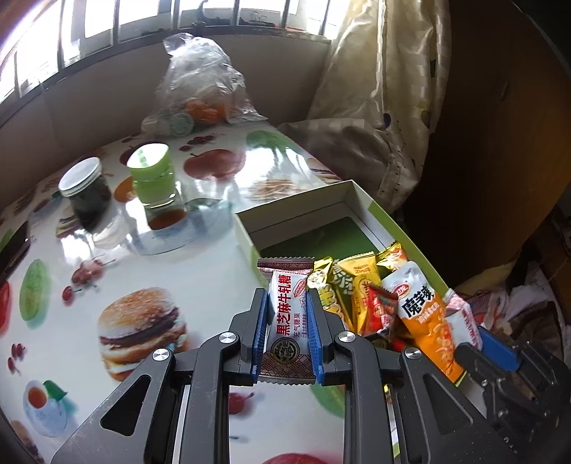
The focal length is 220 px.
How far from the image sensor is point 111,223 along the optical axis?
0.692ft

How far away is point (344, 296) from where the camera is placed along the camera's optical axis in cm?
17.5

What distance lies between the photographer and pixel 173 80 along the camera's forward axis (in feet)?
0.88

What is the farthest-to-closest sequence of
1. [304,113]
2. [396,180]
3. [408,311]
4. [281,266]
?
[304,113], [396,180], [408,311], [281,266]

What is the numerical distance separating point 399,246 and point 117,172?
0.42 meters

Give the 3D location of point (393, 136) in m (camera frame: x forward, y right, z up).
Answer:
(0.461, 0.276, 0.261)

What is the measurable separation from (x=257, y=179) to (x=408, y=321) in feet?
0.80

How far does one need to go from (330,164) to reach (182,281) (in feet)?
1.58

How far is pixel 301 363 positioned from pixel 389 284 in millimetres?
123

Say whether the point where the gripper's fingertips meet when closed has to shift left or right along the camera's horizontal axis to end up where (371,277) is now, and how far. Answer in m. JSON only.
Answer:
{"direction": "right", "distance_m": 0.075}

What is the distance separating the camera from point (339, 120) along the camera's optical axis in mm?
514

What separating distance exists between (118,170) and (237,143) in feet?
0.70

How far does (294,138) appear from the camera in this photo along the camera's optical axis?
0.56 meters

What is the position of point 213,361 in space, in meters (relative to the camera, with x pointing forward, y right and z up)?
(0.065, -0.024, -0.042)

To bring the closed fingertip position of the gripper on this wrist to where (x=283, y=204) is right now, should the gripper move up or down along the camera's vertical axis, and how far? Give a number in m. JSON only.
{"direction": "up", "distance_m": 0.070}

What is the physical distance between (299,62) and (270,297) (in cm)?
64.3

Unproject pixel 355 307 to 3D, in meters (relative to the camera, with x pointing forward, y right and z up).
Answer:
(0.170, 0.060, -0.056)

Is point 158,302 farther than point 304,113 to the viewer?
No

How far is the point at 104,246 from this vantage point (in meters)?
0.19

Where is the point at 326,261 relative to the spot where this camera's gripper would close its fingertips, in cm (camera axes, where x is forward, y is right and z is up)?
(6.2, 3.8, 1.5)

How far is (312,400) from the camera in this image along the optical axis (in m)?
0.14

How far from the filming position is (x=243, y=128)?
38.0 cm

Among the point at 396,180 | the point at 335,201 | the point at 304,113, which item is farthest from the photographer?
the point at 304,113

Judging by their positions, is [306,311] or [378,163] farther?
[378,163]

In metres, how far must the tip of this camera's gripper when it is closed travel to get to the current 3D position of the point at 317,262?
0.07

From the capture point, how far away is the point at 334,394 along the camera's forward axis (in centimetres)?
14.0

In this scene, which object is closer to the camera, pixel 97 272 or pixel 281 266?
pixel 281 266
